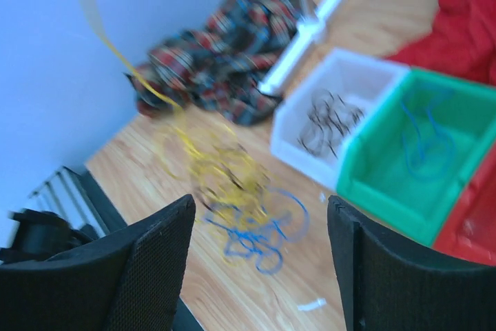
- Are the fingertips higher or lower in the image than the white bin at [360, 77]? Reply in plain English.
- The fingertips are lower in the image.
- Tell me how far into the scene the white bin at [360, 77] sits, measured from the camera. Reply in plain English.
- The white bin at [360, 77] sits about 441 mm away.
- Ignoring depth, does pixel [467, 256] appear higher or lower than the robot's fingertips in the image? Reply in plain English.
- In the image, pixel [467, 256] appears lower than the robot's fingertips.
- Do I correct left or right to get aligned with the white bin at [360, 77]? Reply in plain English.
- Looks like right.
